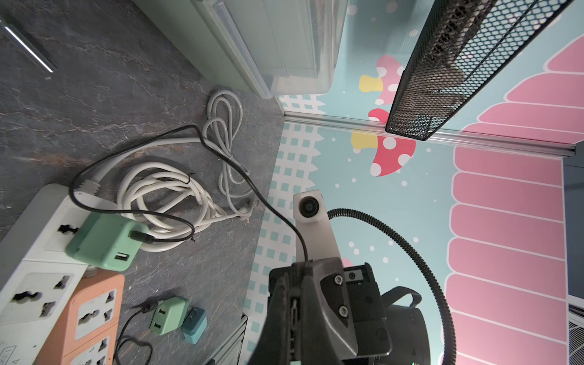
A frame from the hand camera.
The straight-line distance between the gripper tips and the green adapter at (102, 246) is 7 in.
